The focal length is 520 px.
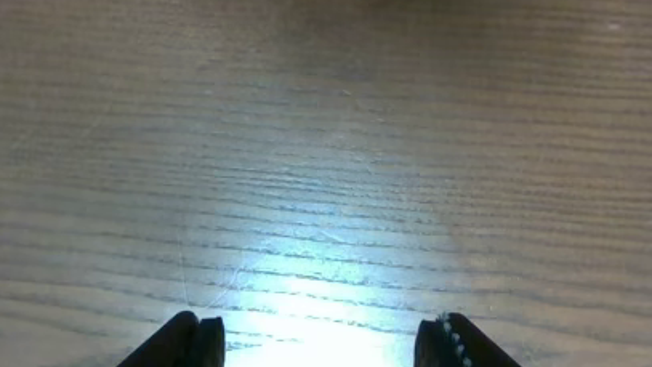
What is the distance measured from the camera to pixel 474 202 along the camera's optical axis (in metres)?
0.20

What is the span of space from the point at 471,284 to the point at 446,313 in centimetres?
1.5

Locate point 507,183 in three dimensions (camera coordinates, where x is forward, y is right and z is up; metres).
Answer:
(0.194, 0.067, 0.000)

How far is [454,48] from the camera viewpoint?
181 millimetres

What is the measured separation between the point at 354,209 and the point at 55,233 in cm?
11.3

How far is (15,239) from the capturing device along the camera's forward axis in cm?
19.5

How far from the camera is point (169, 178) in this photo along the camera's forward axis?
19.1 centimetres

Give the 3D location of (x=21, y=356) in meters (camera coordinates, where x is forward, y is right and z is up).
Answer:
(0.207, -0.121, -0.069)

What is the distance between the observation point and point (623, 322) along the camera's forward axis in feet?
0.69

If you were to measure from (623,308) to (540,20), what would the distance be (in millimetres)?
118

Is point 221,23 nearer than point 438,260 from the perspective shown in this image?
Yes

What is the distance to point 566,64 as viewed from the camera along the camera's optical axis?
7.23 inches

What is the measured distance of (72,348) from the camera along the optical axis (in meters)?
0.21

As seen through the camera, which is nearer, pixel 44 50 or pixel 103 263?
pixel 44 50

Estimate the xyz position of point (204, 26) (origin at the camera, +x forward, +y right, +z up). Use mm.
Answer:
(177, -42, 54)

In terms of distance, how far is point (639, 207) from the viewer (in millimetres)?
198

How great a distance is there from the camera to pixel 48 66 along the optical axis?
0.589 ft

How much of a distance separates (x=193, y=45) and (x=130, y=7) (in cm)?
2.5

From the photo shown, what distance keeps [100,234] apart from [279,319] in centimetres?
7.5

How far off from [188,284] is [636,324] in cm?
17.8
